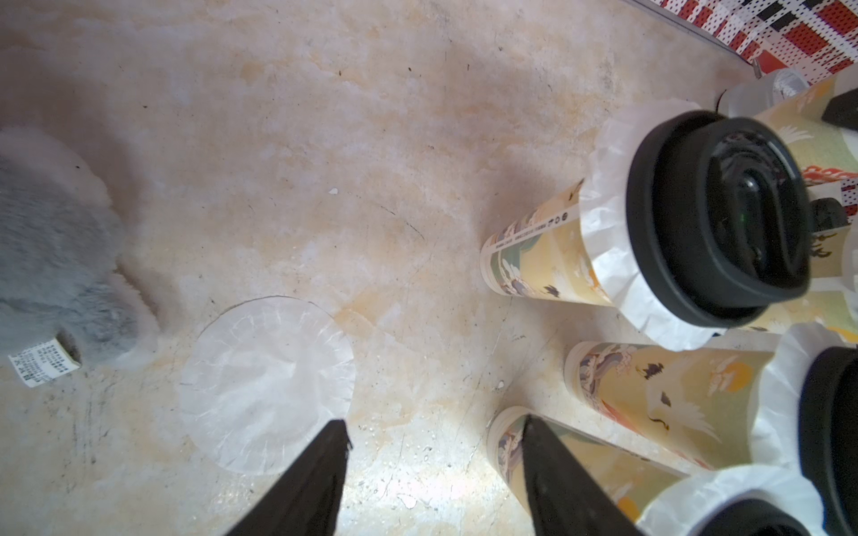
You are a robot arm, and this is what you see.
Question: Sliding the grey plush toy at (x=76, y=248) away from the round black plastic lid at (x=752, y=516)? Push it left or right, as the camera sees it?
Options: right | left
Answer: left

Question: Once the image is turned upside down by a half-turn rotation, is the grey plush toy at (x=76, y=248) on the right or left of the round black plastic lid at (x=752, y=516)?
Options: right | left
Answer: right

